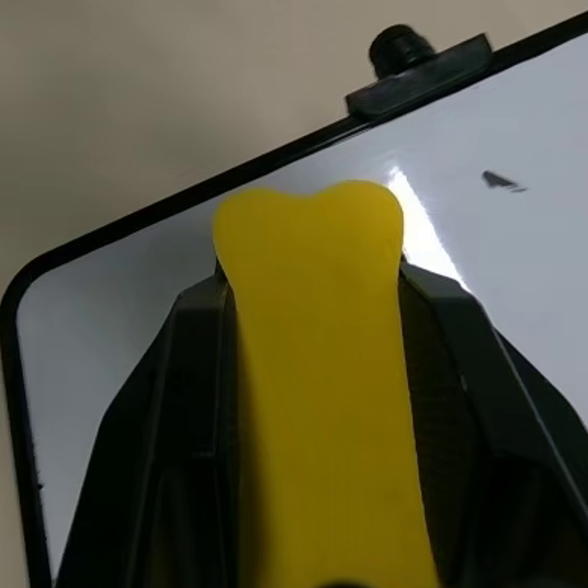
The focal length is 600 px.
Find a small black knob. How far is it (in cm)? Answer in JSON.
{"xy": [398, 50], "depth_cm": 13.3}
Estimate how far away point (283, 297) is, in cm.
9.2
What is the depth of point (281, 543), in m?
0.078
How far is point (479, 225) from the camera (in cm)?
12.8
